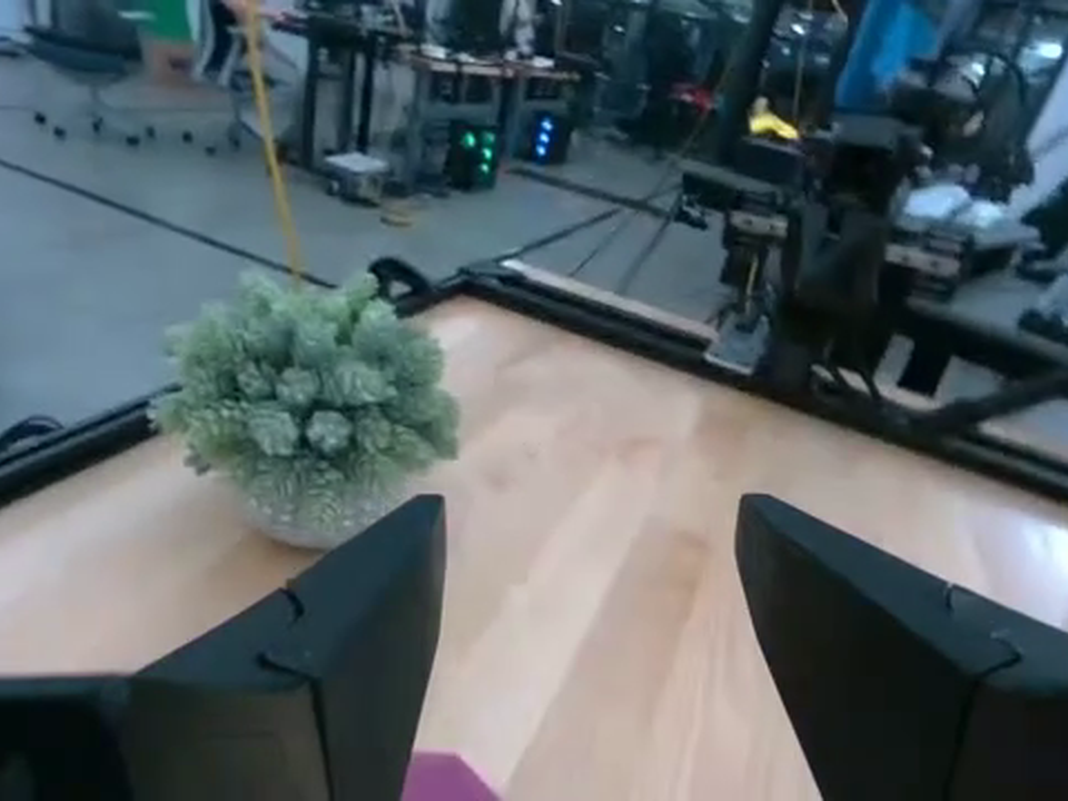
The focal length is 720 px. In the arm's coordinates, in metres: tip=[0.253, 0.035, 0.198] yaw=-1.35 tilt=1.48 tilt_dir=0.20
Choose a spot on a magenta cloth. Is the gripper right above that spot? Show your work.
Magenta cloth: pixel (446, 766)
Spot straight below the gripper: below the picture
Error right in the picture ≈ -0.006 m
Error up in the picture ≈ 0.085 m
Picture right, in the arm's axes = (cos(yaw), sin(yaw)) = (cos(-1.35), sin(-1.35)) = (0.219, -0.976)
Picture up, in the arm's axes = (-sin(yaw), cos(yaw)) = (0.976, 0.219)
Move = error right × picture right + error up × picture up = -0.006 × (0.219, -0.976) + 0.085 × (0.976, 0.219) = (0.082, 0.024) m
Goal = tip + move = (0.253, 0.035) + (0.082, 0.024) = (0.335, 0.059) m
Length of the move = √(0.082² + 0.024²) = 0.085 m
Lined up (within 0.02 m)? 0.085 ≥ 0.02, so no
